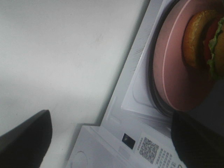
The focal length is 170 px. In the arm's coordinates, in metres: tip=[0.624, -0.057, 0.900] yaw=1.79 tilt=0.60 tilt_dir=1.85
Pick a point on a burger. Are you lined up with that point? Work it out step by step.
Burger: pixel (203, 38)
Spot straight below the gripper: (48, 70)
Offset right in the image ≈ 0.244 m
Offset up in the image ≈ 0.035 m
Image right, in the arm's axes = (cos(yaw), sin(yaw)) = (cos(1.79), sin(1.79)) = (-0.217, 0.976)
Image up, in the arm's axes = (-sin(yaw), cos(yaw)) = (-0.976, -0.217)
Move = offset right × image right + offset up × image up = 0.244 × (-0.217, 0.976) + 0.035 × (-0.976, -0.217) = (-0.087, 0.231) m
Goal = tip + move = (0.624, -0.057) + (-0.087, 0.231) = (0.537, 0.174) m
Length of the move = √((-0.087)² + 0.231²) = 0.247 m
Lined up (within 0.02 m)? 0.247 ≥ 0.02, so no
